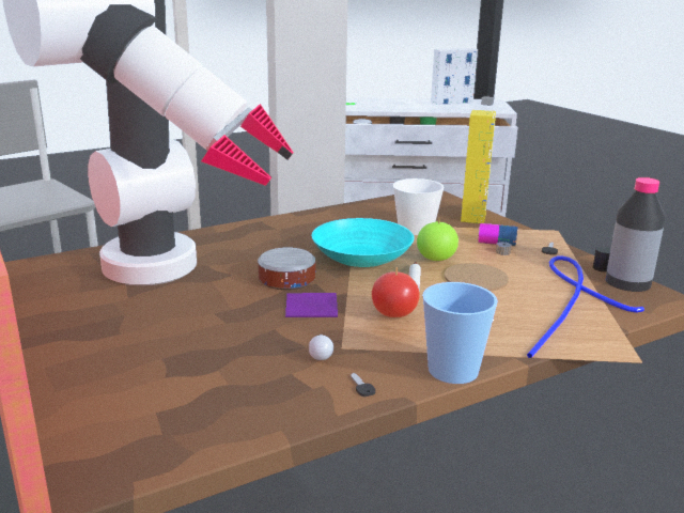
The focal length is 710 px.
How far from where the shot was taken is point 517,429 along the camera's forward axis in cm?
210.8

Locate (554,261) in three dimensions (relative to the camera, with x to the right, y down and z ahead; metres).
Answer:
(0.331, 0.008, 1.120)

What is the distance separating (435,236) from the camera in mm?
1090

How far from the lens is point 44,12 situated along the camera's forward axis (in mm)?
649

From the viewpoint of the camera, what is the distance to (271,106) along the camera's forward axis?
240.2 centimetres

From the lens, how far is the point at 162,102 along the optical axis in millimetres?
710

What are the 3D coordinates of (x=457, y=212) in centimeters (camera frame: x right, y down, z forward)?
(21.8, -8.4, 134.3)

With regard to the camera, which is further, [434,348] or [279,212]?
[279,212]

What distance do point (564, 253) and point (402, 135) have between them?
1643 mm

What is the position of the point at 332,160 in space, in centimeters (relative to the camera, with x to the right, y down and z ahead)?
(-3.3, -34.6, 256.1)

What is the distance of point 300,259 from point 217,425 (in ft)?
1.191

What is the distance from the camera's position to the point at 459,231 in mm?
1247

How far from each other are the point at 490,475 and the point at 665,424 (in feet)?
2.018

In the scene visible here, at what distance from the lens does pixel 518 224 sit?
1283 millimetres

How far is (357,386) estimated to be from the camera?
2.580 feet

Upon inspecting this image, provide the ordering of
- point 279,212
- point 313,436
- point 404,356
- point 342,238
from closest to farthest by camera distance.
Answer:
point 313,436 → point 404,356 → point 342,238 → point 279,212

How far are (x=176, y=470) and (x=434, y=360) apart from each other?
308 mm

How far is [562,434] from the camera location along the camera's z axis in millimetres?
2090

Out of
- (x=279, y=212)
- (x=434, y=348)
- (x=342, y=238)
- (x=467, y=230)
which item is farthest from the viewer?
(x=279, y=212)

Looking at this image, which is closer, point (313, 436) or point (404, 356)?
point (313, 436)

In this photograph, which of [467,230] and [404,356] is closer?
[404,356]

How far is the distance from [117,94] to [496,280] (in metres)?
0.595

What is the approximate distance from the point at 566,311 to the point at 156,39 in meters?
0.621
